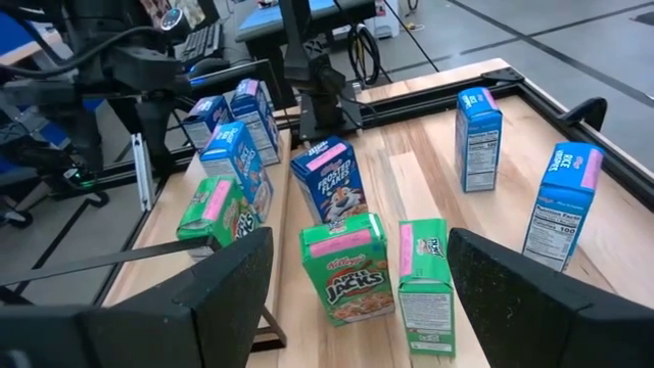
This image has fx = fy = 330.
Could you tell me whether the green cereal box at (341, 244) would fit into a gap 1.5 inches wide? no
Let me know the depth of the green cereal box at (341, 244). 11.5 inches
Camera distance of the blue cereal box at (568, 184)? 11.1 inches
